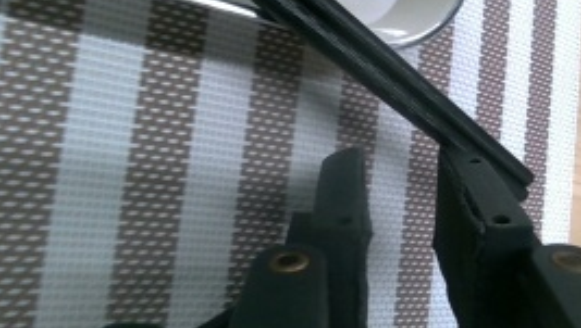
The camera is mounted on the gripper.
**i need the depth for the spot at pixel x=273, y=172
Give it in cm. Return JSON.**
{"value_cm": 11.0}

**At what distance from the camera does the black chopstick at pixel x=351, y=18 appear, in cm? Return JSON.**
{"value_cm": 8.3}

**Estimate how far from the lens the spot at pixel x=83, y=170 is. Give it in cm. Return JSON.**
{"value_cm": 9.5}

**From this vantage point, how far off is the spot at pixel x=88, y=148, in cm? Return JSON.**
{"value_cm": 9.5}

**distance camera the spot at pixel x=351, y=305
Give it in cm. Return JSON.**
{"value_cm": 6.9}

**How far into the scene is the spot at pixel x=401, y=59, counting from the camera, in cm? Return JSON.**
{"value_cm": 8.7}

**I need the actual distance from the black chopstick at pixel x=351, y=18 to the spot at pixel x=549, y=127, not the on-screen one. Give it in cm. Return JSON.**
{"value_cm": 10.0}

**Give me the depth of the spot at pixel x=549, y=127. Give it in cm. Return JSON.**
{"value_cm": 14.7}

